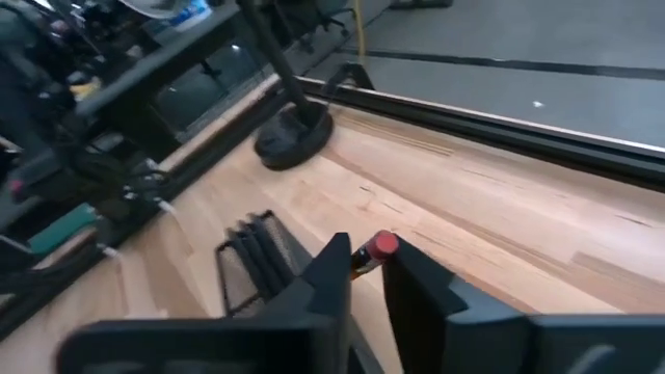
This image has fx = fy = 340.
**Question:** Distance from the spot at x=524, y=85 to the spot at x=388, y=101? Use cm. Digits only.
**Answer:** 153.4

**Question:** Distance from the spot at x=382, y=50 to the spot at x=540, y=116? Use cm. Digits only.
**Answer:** 150.8

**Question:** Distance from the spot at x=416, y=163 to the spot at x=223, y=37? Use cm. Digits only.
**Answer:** 68.6

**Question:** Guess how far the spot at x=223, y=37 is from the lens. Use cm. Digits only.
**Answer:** 83.0

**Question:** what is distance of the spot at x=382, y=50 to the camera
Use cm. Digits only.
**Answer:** 265.7

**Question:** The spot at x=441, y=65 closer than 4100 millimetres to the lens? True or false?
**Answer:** true

